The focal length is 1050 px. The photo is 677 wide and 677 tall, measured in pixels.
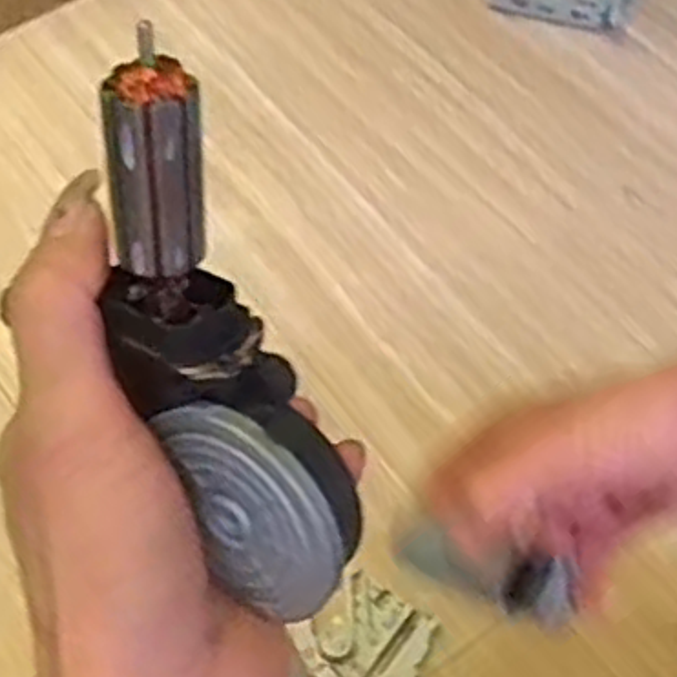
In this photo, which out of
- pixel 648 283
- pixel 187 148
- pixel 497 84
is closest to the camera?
pixel 187 148

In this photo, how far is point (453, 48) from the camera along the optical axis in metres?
1.087

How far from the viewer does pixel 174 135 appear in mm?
224

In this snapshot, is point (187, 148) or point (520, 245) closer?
point (187, 148)

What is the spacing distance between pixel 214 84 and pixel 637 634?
2.106 ft

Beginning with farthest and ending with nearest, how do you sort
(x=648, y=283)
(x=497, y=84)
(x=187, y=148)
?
(x=497, y=84) → (x=648, y=283) → (x=187, y=148)

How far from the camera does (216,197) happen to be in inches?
38.29

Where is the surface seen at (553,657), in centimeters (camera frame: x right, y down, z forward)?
(15.7, 23.3, 75.9)

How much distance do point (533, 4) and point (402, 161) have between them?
0.236m

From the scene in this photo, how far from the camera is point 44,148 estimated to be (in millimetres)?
1002

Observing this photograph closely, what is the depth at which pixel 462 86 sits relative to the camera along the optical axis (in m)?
1.062

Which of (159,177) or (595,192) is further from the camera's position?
(595,192)

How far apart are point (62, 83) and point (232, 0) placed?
8.11 inches

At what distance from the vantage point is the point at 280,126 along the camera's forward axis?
1.029 meters

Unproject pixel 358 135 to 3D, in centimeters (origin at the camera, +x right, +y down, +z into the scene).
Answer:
(1.8, -19.4, 103.3)

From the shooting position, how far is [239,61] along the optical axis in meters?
1.074

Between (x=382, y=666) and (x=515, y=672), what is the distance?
9.6cm

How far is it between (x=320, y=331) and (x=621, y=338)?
0.256 m

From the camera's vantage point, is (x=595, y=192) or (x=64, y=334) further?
(x=595, y=192)

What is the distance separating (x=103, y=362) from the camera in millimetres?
241

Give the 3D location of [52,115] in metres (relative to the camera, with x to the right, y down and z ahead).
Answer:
(-0.279, -0.216, 1.020)

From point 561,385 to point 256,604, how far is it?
0.645 meters

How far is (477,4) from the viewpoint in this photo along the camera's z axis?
1.114 metres
